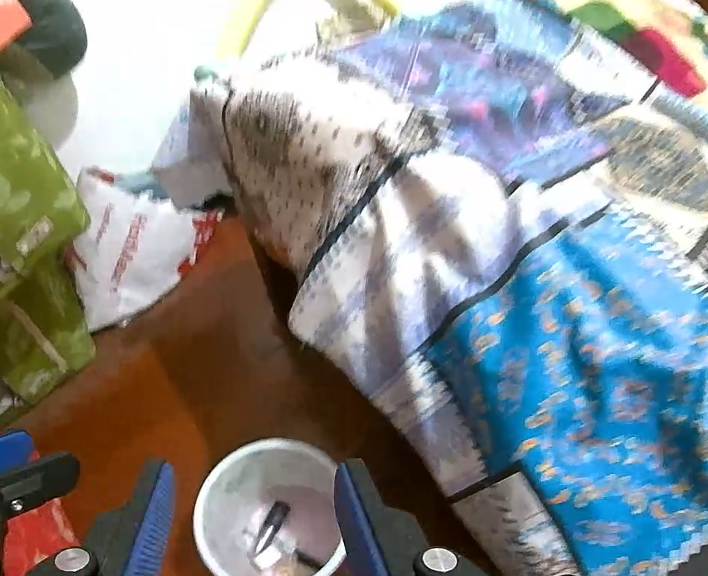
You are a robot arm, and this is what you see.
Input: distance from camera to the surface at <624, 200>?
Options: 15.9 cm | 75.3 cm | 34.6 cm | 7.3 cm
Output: 34.6 cm
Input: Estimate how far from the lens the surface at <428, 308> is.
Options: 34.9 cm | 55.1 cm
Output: 34.9 cm
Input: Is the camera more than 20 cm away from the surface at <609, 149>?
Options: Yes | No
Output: Yes
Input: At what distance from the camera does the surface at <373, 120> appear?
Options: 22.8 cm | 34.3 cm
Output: 34.3 cm
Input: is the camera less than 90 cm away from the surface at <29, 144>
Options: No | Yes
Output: Yes
